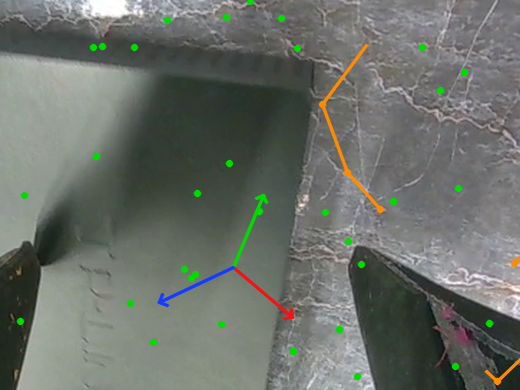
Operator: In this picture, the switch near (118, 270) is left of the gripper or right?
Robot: The switch near (118, 270)? left.
